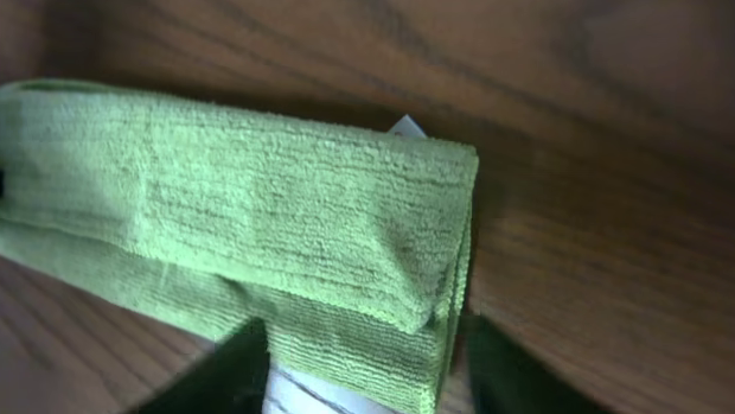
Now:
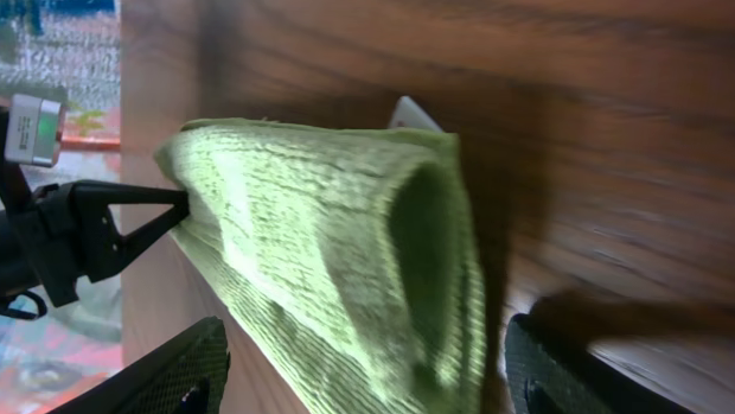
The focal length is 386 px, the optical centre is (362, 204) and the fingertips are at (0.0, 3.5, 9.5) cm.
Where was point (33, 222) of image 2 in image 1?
out of view
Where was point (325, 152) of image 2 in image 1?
[393, 144]
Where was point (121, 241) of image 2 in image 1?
out of view
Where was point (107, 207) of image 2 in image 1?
out of view
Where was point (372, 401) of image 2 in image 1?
[391, 340]
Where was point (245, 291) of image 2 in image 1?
[175, 280]
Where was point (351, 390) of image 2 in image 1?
[360, 338]
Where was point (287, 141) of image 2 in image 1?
[331, 129]
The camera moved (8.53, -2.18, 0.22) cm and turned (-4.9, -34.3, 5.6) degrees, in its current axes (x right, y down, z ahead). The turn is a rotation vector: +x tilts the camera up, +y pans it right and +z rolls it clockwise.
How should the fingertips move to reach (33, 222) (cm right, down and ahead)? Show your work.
In image 1: out of view, so can't triangulate
Depth ≈ 22.7 cm
Right of the camera ≈ -19.6 cm
Down from the camera ≈ 1.1 cm
Offset = (right, down, depth) - fingertips = (-19.6, 1.1, 22.7) - (0.0, 3.5, 9.5) = (-19.6, -2.4, 13.2) cm
Between the fingers? no
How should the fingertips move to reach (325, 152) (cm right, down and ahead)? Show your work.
In image 1: (393, 144)
Lens distortion: small
With the camera's turn undone = (393, 144) rotated by (4.9, 34.3, -5.6) degrees = (666, 69)
Shift in x = 666 - 325 = 341 px
Pixels from centre = 666 - 362 = 304 px
Depth = (focal length · move right - pixels from centre · move ahead) / shift = (386 · 8.53 - 304 · 0.22) / 341 = (3292.58 - 66.88) / 341 = 3225.7 / 341 = 9.5 cm
Right of the camera = (x - centre x) · depth / focal length = (325 - 362) · 9.5 / 386 = -0.9 cm
Down from the camera = (y - centre y) · depth / focal length = (152 - 204) · 9.5 / 386 = -1.3 cm
Offset = (right, down, depth) - fingertips = (-0.9, -1.3, 9.5) - (0.0, 3.5, 9.5) = (-0.9, -4.8, 0.0) cm
Between the fingers? no
